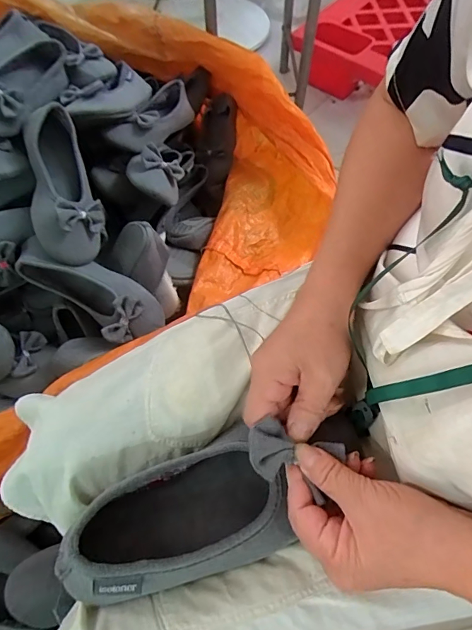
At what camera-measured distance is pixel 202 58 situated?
3.037ft

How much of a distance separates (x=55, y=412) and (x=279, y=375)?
193 mm

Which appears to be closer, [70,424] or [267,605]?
[267,605]

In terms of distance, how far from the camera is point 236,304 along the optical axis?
415 mm

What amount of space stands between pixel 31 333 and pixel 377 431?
0.552 meters

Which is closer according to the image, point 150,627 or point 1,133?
point 150,627

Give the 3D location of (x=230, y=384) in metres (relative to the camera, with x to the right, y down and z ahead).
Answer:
(-0.005, 0.059, 0.352)

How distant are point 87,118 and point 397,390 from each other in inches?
26.54

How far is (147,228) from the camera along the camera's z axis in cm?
65.7

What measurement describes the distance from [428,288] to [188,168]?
72.2 centimetres

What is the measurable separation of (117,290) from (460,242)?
1.667 feet

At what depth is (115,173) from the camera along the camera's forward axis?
2.473ft

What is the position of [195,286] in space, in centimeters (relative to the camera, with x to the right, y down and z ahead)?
(-6.5, -4.7, 67.1)

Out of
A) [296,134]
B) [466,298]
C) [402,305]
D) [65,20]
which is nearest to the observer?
[466,298]

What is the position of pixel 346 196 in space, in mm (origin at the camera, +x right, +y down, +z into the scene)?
(90, -97, 335)

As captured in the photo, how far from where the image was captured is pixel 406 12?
121.7 centimetres

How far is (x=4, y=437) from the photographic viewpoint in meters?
0.520

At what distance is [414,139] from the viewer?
33.2 centimetres

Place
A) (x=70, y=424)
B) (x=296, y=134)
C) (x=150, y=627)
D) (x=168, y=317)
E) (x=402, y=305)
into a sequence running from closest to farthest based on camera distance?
(x=402, y=305) → (x=150, y=627) → (x=70, y=424) → (x=168, y=317) → (x=296, y=134)

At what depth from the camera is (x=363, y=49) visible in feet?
3.772

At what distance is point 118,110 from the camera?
0.713 metres

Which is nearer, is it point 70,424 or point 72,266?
point 70,424

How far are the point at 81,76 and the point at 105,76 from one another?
4.4cm
